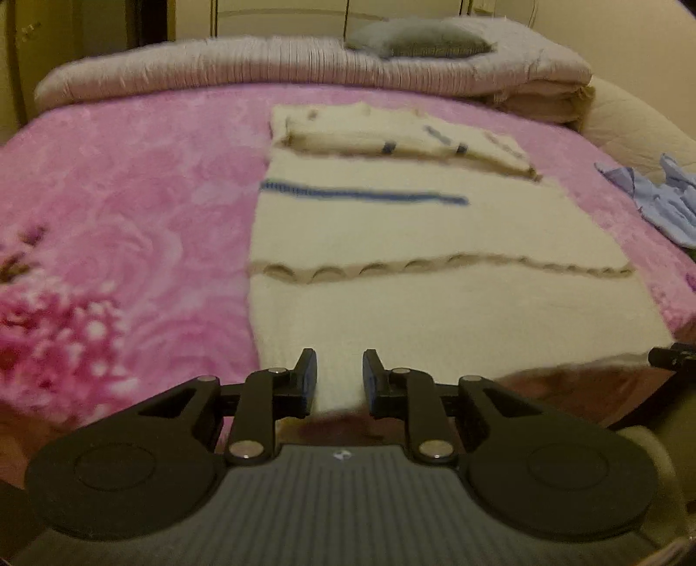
> How far away from the viewer does the spot at pixel (193, 288) sit? (in inches)
8.7
> Work out how far the spot at pixel (552, 255) is from the camera's viewpoint. (in inches)
11.0
> What is the depth value of the spot at pixel (289, 194)? (in inches)
11.9
> For this image, determine the depth of the spot at pixel (492, 97). (in inches)
33.4
> Which is further into the scene, the spot at pixel (262, 447) or the spot at pixel (91, 238)?
spot at pixel (91, 238)
> In this picture, how far from the camera is the spot at pixel (336, 251)? (in inches)
10.0
